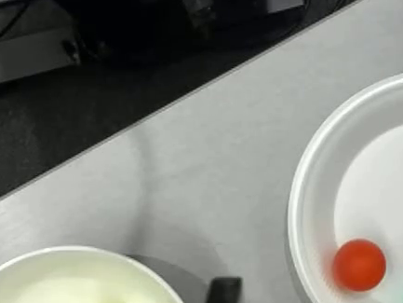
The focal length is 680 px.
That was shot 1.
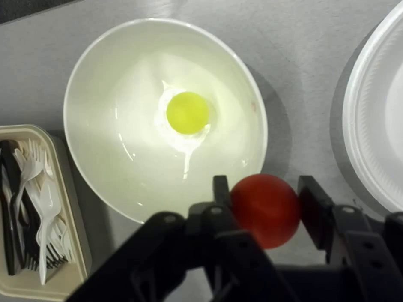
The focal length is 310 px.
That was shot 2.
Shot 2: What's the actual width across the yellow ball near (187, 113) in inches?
It's about 1.6 inches across.
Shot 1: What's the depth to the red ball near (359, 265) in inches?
That's 20.1 inches.
